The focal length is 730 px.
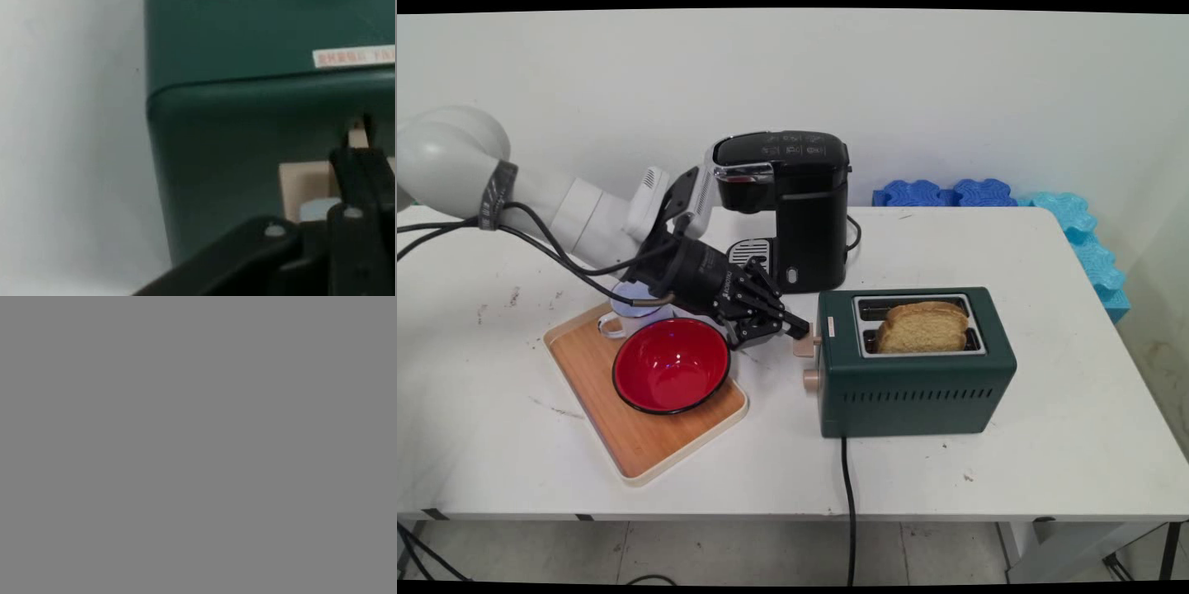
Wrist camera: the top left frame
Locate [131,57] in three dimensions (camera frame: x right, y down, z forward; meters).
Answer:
(-0.038, -0.052, 0.419)

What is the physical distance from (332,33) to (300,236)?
87 millimetres

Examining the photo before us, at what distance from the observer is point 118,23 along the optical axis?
1.417ft

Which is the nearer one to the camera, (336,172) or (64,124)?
(336,172)

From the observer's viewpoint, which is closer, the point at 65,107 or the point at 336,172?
the point at 336,172

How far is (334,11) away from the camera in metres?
0.22

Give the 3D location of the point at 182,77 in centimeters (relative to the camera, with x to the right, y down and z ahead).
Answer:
(-0.4, -2.0, 20.8)

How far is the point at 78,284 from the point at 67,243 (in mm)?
22

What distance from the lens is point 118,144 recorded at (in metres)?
0.39

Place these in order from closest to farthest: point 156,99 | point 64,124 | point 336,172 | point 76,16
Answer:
point 336,172 < point 156,99 < point 64,124 < point 76,16

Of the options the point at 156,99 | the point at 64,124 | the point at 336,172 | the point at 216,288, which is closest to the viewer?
the point at 216,288

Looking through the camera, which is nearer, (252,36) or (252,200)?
(252,36)

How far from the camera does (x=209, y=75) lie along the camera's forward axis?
20.8cm

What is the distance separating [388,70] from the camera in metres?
0.20

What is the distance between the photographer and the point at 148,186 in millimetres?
375

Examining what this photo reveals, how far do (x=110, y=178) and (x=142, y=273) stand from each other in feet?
0.18

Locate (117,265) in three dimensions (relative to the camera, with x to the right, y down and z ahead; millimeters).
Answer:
(-38, 56, 354)

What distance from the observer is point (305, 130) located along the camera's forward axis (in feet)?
0.71

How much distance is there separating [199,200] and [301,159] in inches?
1.61

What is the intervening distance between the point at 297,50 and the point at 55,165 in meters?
0.20

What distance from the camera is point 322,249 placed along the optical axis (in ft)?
0.48

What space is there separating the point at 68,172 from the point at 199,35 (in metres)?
0.18

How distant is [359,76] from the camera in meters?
0.20
